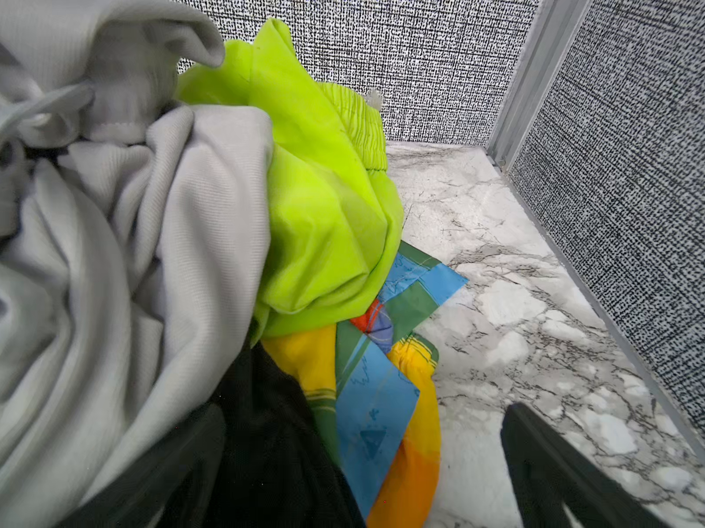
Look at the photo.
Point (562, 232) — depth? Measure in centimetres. 36.1 cm
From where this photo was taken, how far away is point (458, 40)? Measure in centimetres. 36.8 cm
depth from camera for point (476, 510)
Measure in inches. 6.0 in
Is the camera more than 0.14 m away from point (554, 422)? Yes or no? yes
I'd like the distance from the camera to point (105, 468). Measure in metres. 0.075 m
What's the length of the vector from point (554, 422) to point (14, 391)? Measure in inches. 9.5 in
